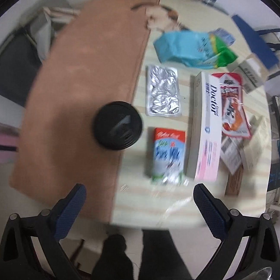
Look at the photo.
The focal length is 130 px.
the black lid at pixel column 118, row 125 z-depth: 23 centimetres
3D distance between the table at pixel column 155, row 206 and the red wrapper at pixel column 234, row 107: 28 centimetres
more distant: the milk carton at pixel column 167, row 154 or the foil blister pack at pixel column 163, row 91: the foil blister pack
